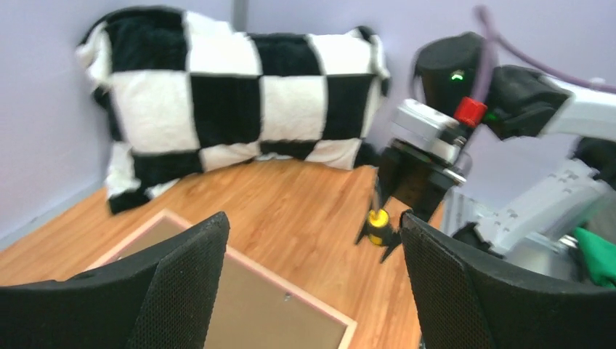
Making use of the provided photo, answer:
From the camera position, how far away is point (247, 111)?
65.4 centimetres

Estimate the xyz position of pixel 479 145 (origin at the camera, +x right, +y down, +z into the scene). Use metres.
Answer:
(0.431, -0.085, 0.813)

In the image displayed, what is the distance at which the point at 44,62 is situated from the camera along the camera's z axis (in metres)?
0.499

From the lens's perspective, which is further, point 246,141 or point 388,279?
point 246,141

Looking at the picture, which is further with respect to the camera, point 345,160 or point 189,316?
point 345,160

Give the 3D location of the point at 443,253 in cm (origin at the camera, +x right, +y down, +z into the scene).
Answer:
(3.9, 2.3, 9.5)

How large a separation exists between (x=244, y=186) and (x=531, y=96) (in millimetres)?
591

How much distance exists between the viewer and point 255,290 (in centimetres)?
55.6

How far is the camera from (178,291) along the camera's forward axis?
9.3cm

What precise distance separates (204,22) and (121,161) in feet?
1.112

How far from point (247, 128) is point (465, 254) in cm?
62.9

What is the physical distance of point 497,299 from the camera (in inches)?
2.59

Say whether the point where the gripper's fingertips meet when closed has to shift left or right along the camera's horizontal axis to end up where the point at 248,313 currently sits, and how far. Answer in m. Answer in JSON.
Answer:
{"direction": "left", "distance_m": 0.108}

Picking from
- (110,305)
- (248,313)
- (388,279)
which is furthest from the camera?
(388,279)

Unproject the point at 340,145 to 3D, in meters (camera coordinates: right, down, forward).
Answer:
(0.068, -0.082, 0.803)

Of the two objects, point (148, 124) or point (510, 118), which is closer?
point (510, 118)

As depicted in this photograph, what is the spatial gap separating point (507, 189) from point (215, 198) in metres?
0.764

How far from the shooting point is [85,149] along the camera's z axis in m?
0.627

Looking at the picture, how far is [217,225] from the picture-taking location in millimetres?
129

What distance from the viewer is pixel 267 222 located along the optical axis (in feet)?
2.251

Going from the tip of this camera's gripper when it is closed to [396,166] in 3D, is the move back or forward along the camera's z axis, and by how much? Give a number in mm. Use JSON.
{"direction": "forward", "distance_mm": 166}

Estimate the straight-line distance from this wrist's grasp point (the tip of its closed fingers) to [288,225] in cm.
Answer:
55.4

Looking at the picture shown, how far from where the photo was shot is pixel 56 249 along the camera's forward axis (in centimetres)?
54.1

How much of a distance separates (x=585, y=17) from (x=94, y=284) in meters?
0.863

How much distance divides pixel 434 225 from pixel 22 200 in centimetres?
86.6

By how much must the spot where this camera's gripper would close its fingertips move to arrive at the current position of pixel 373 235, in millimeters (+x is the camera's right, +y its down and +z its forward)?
(67, 46, 197)

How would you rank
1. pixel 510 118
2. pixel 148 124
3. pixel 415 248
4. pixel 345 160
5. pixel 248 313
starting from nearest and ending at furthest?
pixel 415 248 < pixel 510 118 < pixel 248 313 < pixel 148 124 < pixel 345 160
